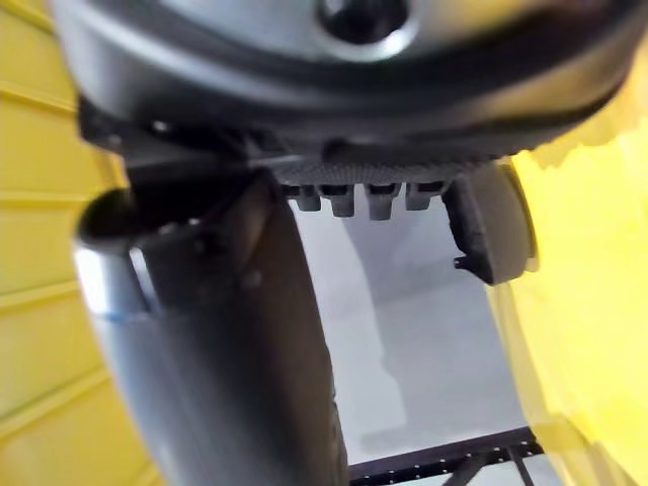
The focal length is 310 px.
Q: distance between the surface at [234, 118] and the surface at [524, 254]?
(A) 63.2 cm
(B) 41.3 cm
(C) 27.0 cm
(C)

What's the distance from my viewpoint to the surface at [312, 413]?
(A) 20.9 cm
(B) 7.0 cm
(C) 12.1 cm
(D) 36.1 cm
(B)

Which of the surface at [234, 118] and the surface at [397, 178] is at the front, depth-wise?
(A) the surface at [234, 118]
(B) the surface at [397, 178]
(A)

